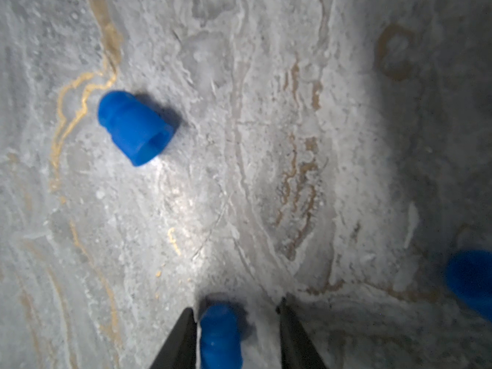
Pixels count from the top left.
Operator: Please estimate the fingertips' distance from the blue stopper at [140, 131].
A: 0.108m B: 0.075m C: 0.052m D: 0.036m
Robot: B
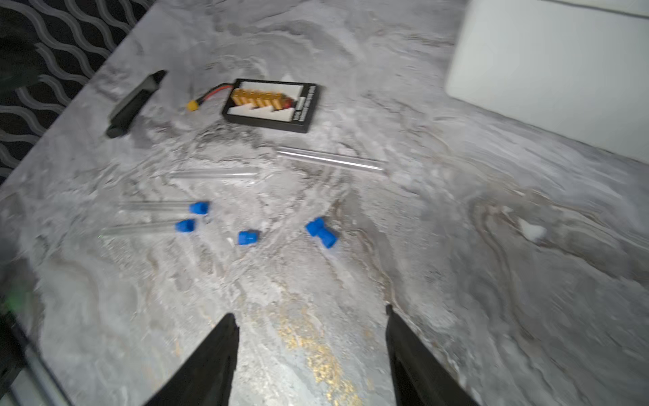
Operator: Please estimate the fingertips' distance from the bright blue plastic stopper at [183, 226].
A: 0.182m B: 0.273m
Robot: B
